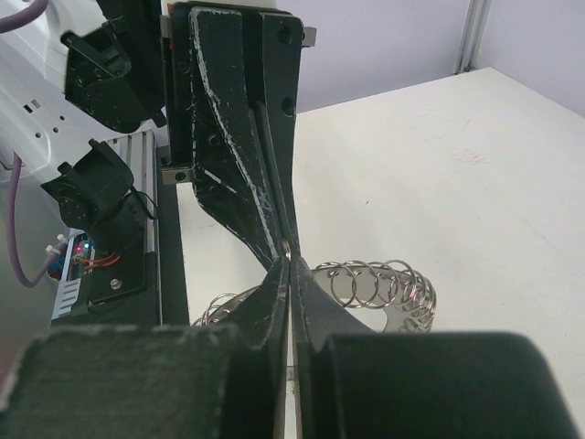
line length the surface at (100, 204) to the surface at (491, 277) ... 458 millimetres
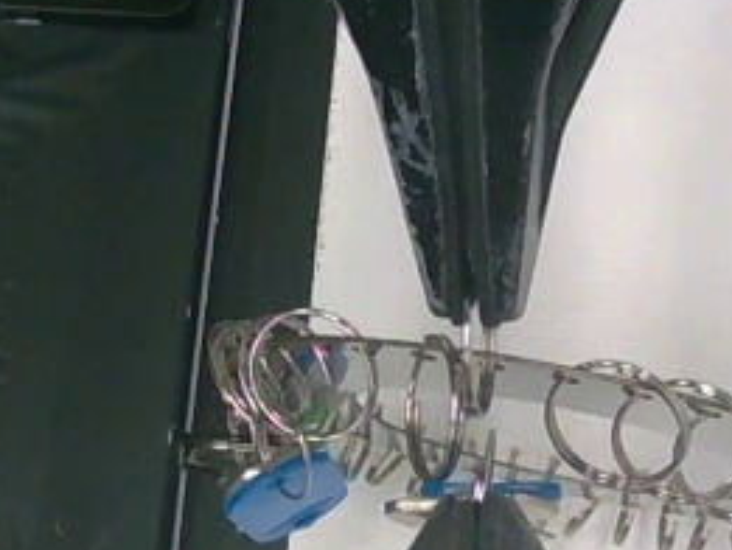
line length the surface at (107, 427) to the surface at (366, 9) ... 244 millimetres
